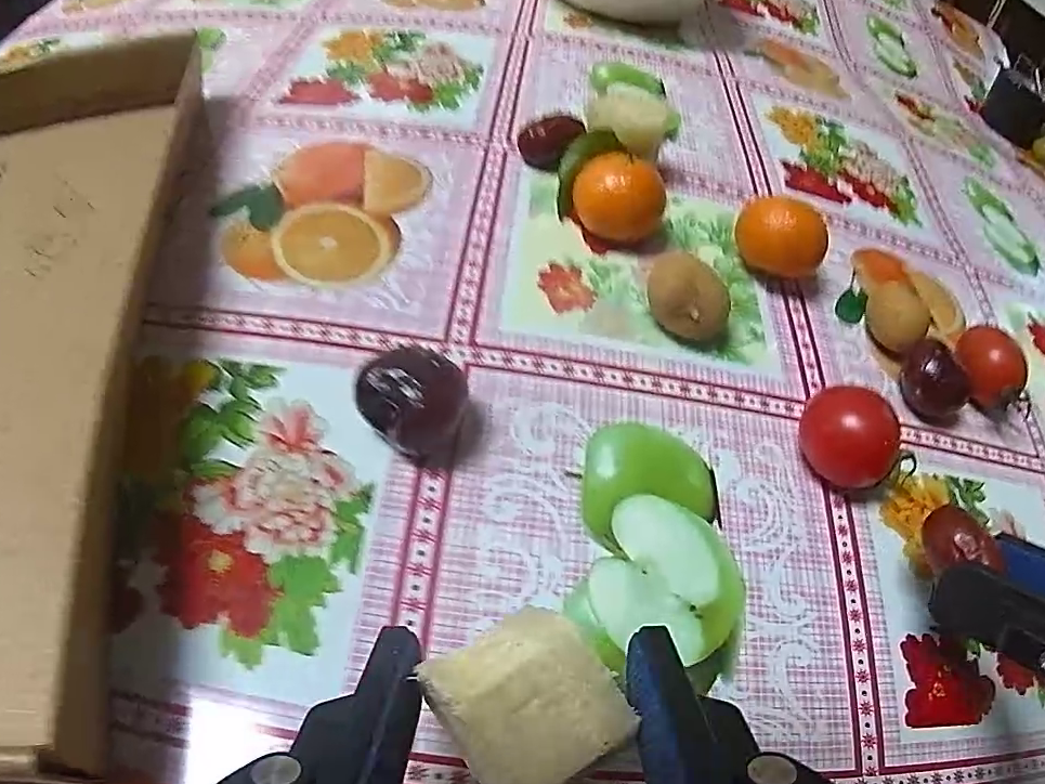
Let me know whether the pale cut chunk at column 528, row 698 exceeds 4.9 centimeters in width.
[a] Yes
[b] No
[b] No
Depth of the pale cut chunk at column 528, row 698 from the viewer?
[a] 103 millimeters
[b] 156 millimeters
[a] 103 millimeters
